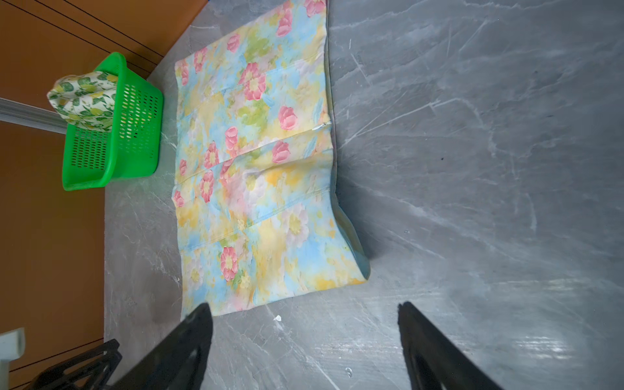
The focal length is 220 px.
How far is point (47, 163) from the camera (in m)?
0.66
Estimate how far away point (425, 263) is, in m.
0.21
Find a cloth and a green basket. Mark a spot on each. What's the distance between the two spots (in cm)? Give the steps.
Cloth: pixel (269, 244), depth ≈ 27.7 cm
Green basket: pixel (118, 149), depth ≈ 42.4 cm
Difference across the image ≈ 34.6 cm
Depth difference = 42.4 - 27.7 = 14.7 cm
Distance = √(difference across the image² + depth difference²) = √(34.6² + 14.7²) = 37.6 cm
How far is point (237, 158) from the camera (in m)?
0.34
